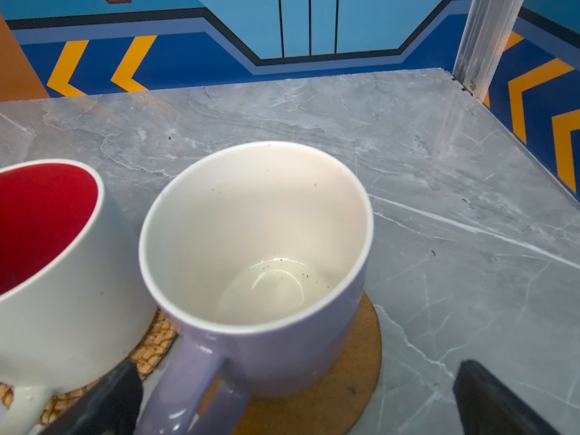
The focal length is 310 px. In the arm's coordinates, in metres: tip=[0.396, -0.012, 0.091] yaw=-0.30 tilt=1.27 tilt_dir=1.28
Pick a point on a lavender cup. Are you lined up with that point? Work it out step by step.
Lavender cup: pixel (256, 243)
Where the gripper would land if it went straight down: (303, 433)
Error right in the picture ≈ -0.023 m
Error up in the picture ≈ 0.070 m
Picture right, in the arm's axes = (cos(yaw), sin(yaw)) = (cos(-0.30), sin(-0.30)) = (0.955, -0.296)
Picture up, in the arm's axes = (-sin(yaw), cos(yaw)) = (0.296, 0.955)
Move = error right × picture right + error up × picture up = -0.023 × (0.955, -0.296) + 0.070 × (0.296, 0.955) = (-0.001, 0.074) m
New position = tip + move = (0.396, -0.012) + (-0.001, 0.074) = (0.395, 0.062) m
Distance to move = √((-0.001)² + 0.074²) = 0.074 m
Lined up (within 0.02 m)? 0.074 ≥ 0.02, so no
